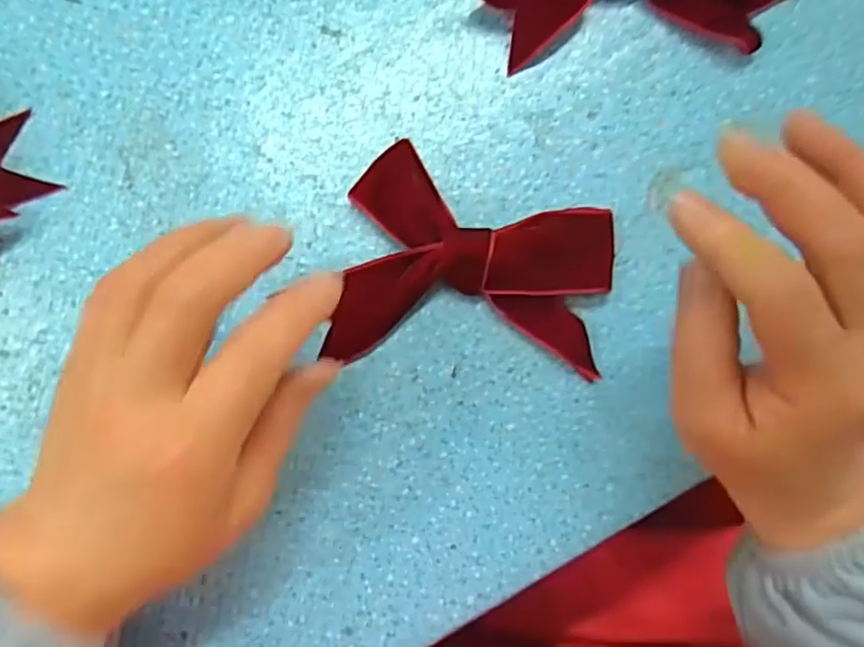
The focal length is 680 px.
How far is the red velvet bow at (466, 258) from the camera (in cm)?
29.7
